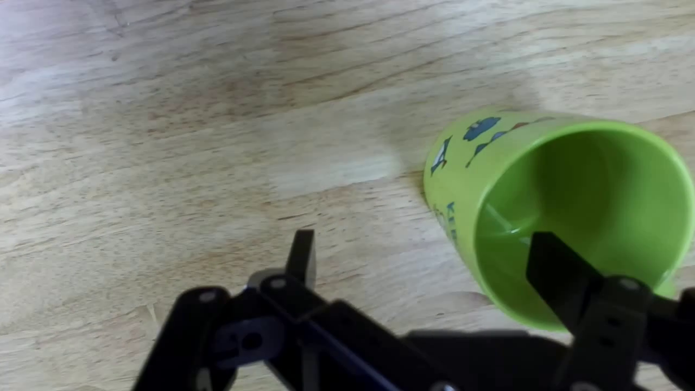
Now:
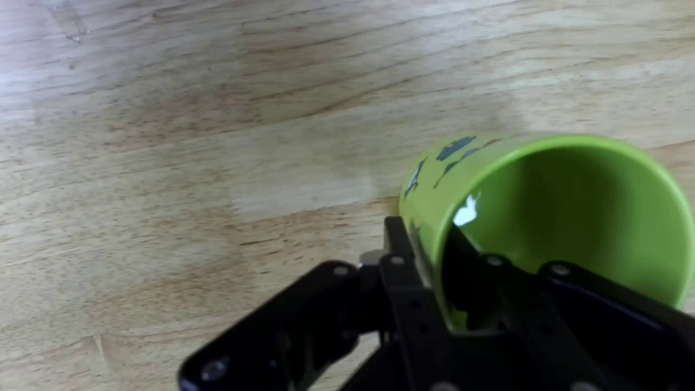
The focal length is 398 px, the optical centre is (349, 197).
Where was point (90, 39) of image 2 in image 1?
[130, 32]
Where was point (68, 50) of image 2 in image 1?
[110, 43]
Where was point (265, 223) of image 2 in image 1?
[300, 199]
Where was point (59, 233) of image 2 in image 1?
[111, 214]
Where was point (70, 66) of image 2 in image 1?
[113, 58]
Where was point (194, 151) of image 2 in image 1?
[233, 135]
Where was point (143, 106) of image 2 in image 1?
[183, 94]
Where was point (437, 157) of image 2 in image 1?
[464, 137]
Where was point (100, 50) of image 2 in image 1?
[140, 42]
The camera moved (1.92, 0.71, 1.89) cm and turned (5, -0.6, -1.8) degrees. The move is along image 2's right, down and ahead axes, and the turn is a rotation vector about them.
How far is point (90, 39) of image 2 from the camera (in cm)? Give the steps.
In image 1: (130, 32)
Lens distortion: small
Without the rotation = (130, 32) rotated by (-5, 0.6, 1.8) degrees = (147, 66)
Parallax in x = 147 − 90 = 57 px
Pixels from centre = 147 − 349 = -202 px
Depth = (focal length × move right − pixels from centre × move ahead) ÷ parallax = (398 × 1.92 − (-202) × 1.89) ÷ 57 = (764.16 − (-381.78)) ÷ 57 = 1145.94 ÷ 57 = 20.1 cm
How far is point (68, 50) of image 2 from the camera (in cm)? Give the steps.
In image 1: (110, 43)
Lens distortion: small
Without the rotation = (110, 43) rotated by (-5, 0.6, 1.8) degrees = (127, 76)
Parallax in x = 127 − 68 = 59 px
Pixels from centre = 127 − 349 = -222 px
Depth = (focal length × move right − pixels from centre × move ahead) ÷ parallax = (398 × 1.92 − (-222) × 1.89) ÷ 59 = (764.16 − (-419.58)) ÷ 59 = 1183.74 ÷ 59 = 20.1 cm
